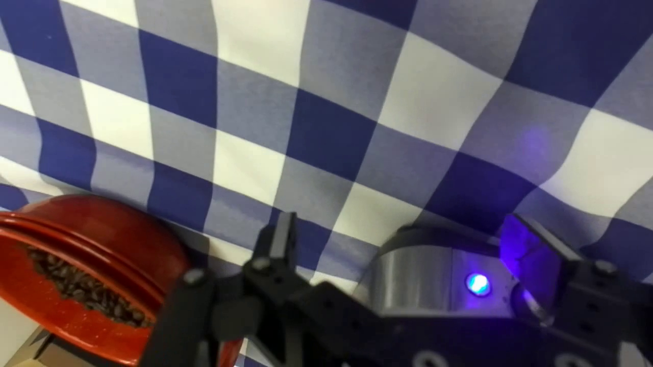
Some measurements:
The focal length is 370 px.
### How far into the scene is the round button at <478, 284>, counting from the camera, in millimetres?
171 millimetres

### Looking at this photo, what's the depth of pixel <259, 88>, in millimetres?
180 millimetres

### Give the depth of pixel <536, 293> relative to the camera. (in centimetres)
13.3 centimetres

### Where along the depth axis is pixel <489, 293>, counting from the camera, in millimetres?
168 millimetres

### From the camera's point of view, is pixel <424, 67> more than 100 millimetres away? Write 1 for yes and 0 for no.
1

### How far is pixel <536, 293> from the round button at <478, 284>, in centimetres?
3.8 centimetres

